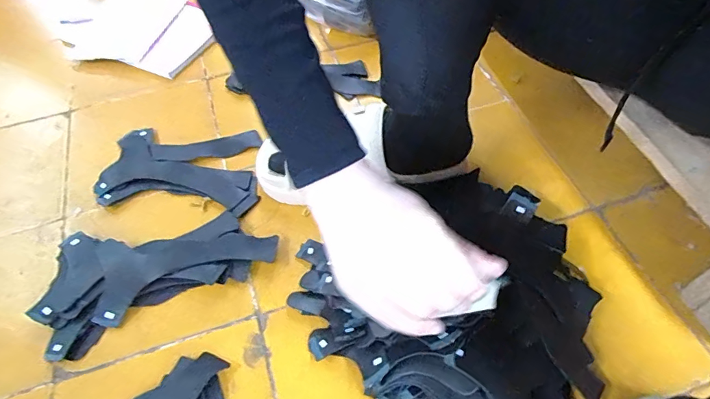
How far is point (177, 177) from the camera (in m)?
0.57
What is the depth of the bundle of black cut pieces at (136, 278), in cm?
47.9
